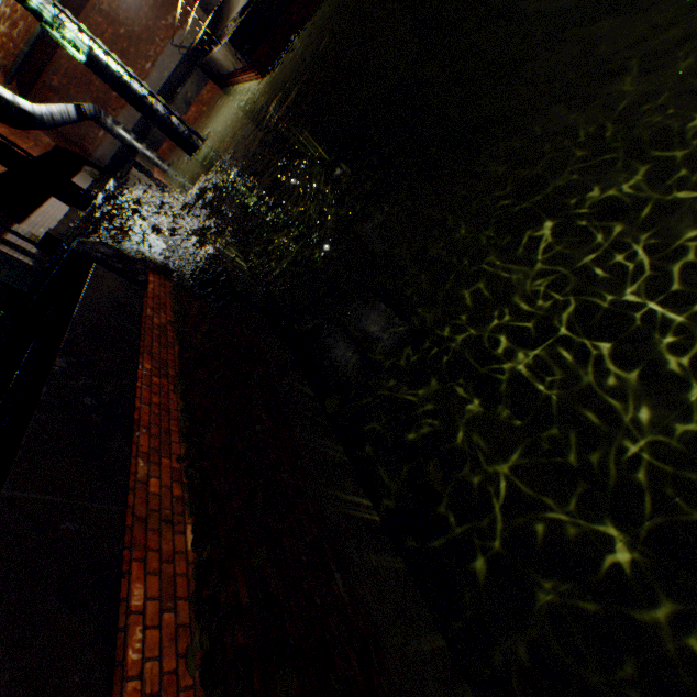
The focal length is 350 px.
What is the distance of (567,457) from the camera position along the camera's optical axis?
188 inches

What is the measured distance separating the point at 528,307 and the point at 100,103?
23.0 meters

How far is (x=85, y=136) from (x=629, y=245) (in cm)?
2429

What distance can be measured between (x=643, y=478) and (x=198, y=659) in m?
4.91

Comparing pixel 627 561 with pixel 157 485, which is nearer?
pixel 157 485

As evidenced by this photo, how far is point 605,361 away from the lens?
5.18m

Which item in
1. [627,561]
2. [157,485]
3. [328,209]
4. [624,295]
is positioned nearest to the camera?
[157,485]

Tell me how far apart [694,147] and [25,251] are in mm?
12977

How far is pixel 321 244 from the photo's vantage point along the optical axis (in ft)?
38.7

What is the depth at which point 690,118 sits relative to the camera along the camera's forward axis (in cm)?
568

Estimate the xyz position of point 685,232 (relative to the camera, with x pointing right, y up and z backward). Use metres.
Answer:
(5.04, 1.74, -5.26)

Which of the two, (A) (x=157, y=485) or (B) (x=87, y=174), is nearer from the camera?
(A) (x=157, y=485)

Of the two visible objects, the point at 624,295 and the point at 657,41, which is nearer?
the point at 624,295

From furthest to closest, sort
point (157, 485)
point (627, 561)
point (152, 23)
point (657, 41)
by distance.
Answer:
point (152, 23) → point (657, 41) → point (627, 561) → point (157, 485)

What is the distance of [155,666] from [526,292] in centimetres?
688

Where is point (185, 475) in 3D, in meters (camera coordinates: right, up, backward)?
(-1.44, -1.12, -3.11)

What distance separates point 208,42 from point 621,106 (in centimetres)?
2006

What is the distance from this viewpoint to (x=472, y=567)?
446cm

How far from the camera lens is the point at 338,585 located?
3.42 metres

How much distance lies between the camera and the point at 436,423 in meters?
6.00

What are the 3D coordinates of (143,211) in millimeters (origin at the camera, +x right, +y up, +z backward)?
(-4881, 3264, -8373)

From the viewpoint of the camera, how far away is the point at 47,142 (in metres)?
14.5

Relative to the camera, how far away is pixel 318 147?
1217cm
